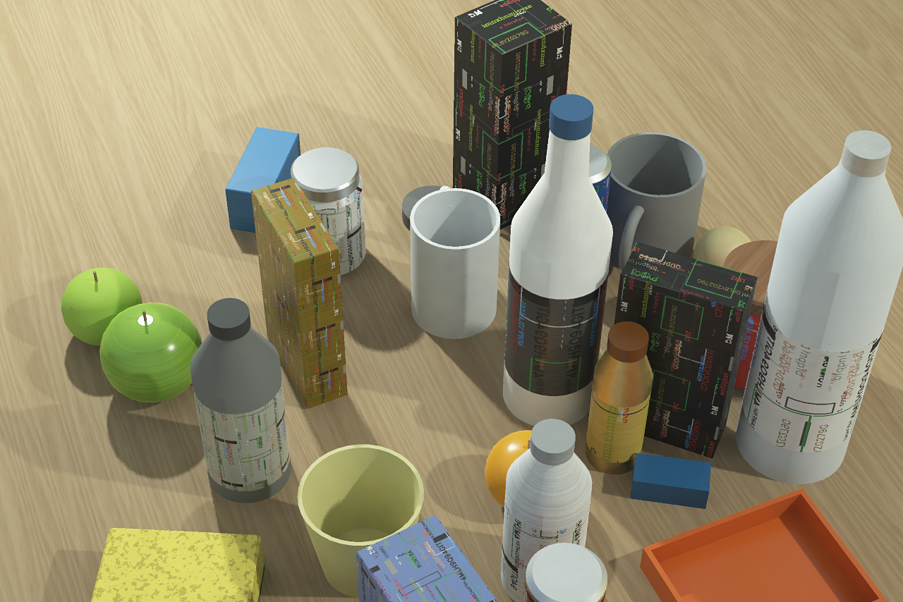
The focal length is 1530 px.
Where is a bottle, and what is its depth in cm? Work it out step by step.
Pixel: (543, 501)
Edge pixels: (504, 508), (588, 513)
Apparent size = sqrt((588 - 504)^2 + (513 - 508)^2) = 84 px
Real size: about 5.9 cm
Distance from the camera = focal length * real size / apparent size = 1530 * 5.9 / 84 = 107.5 cm
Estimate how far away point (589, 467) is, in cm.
122.1
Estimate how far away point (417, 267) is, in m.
1.28
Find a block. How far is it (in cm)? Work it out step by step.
Pixel: (671, 481)
Edge pixels: (633, 475), (709, 486)
Apparent size = sqrt((709 - 633)^2 + (486 - 475)^2) = 77 px
Real size: about 5.9 cm
Distance from the camera = focal length * real size / apparent size = 1530 * 5.9 / 77 = 117.2 cm
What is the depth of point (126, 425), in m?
1.25
